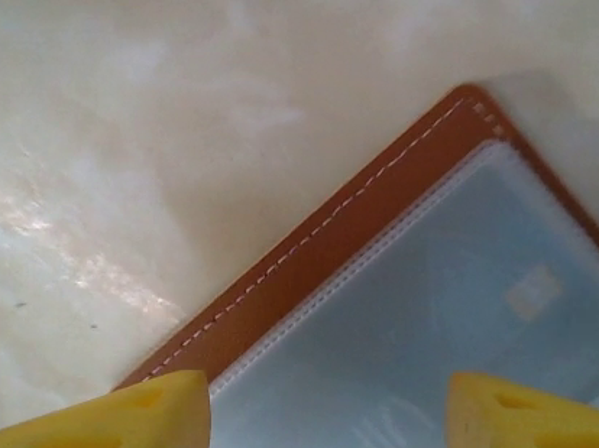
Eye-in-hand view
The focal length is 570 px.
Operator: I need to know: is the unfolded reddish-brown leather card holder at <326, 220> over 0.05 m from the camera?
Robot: yes
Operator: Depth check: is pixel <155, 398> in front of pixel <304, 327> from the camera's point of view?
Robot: yes
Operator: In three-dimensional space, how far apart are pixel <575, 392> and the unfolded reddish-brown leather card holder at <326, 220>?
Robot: around 0.064 m
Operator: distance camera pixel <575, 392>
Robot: around 0.119 m
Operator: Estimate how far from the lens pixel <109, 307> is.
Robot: around 0.127 m
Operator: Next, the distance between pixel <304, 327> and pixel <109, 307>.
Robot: around 0.043 m
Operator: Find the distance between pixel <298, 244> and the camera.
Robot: around 0.122 m
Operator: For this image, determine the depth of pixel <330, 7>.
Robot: around 0.113 m
